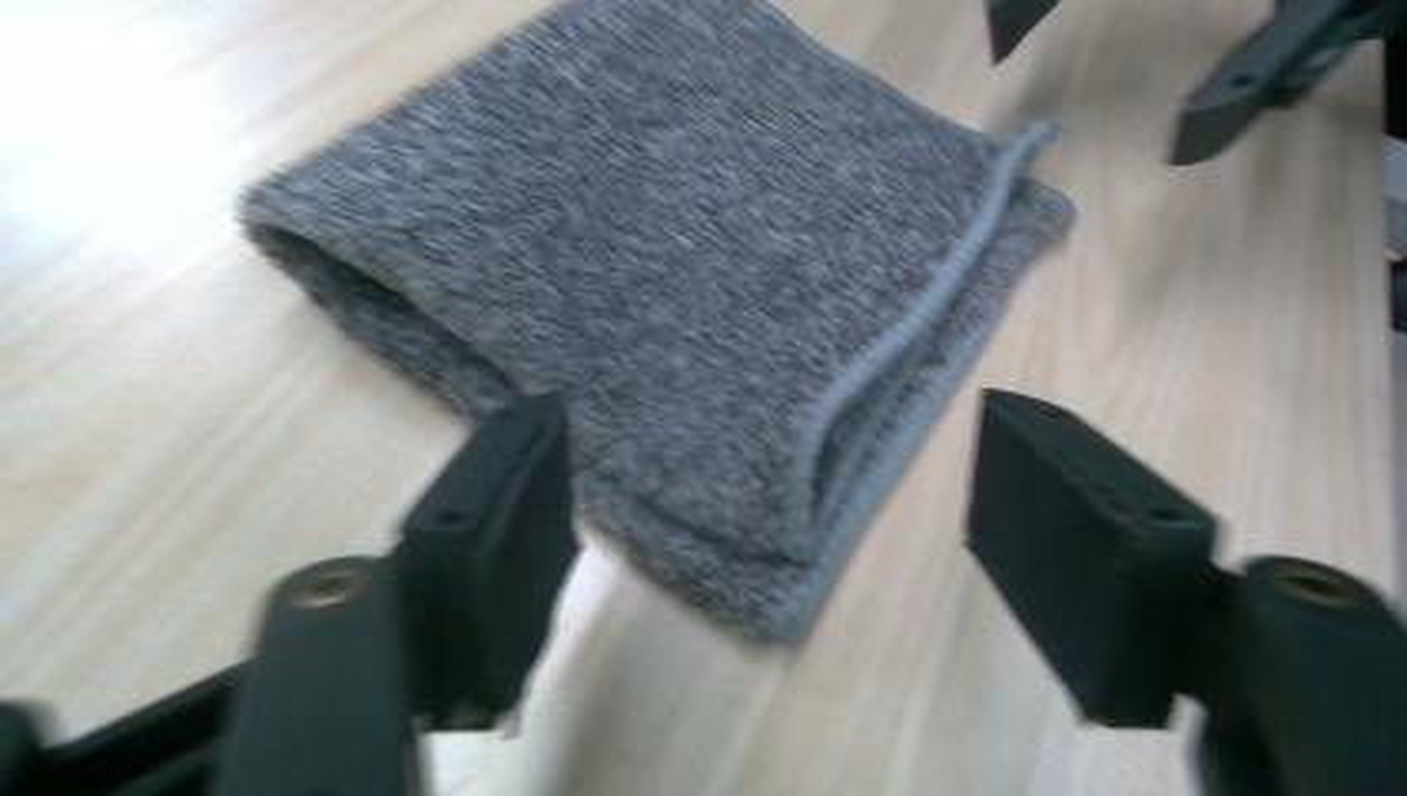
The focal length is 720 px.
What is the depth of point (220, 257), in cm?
16.6
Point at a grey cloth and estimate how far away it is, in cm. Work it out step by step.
Location: (658, 223)
Endpoints: (434, 84), (933, 406)
Apparent size = sqrt((933 - 434)**2 + (406 - 84)**2) = 594 px
Real size ~ 13.2 cm
Distance = focal length * real size / apparent size = 720 * 13.2 / 594 = 16.0 cm
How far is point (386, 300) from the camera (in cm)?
15.3
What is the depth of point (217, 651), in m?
0.122
